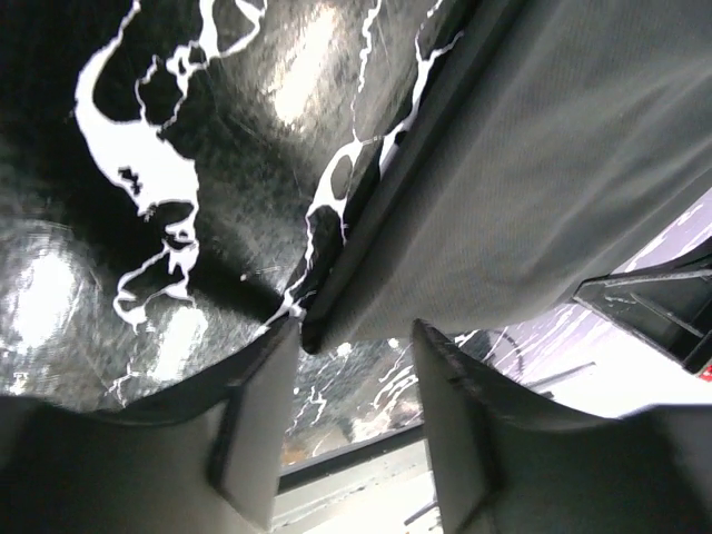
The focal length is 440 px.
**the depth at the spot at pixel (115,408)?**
about 0.132 metres

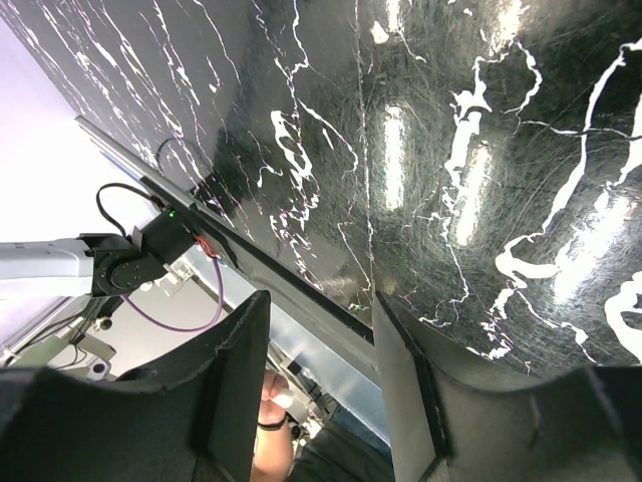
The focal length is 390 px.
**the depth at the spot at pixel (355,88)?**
about 0.148 metres

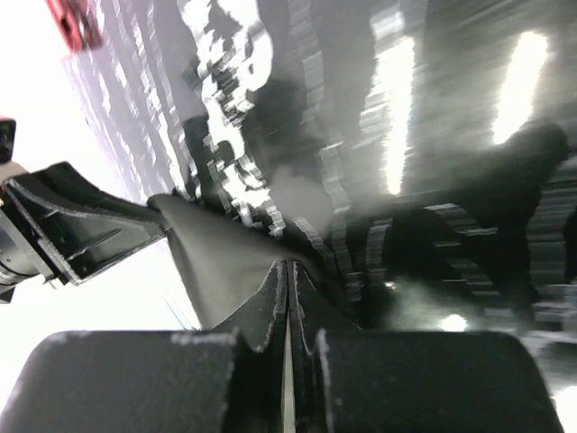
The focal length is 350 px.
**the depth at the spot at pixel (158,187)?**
about 0.347 metres

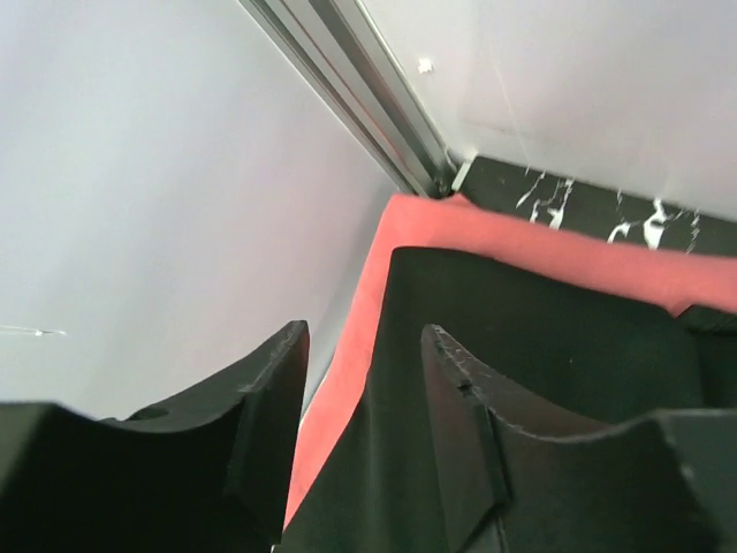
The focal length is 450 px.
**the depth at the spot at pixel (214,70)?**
about 0.186 metres

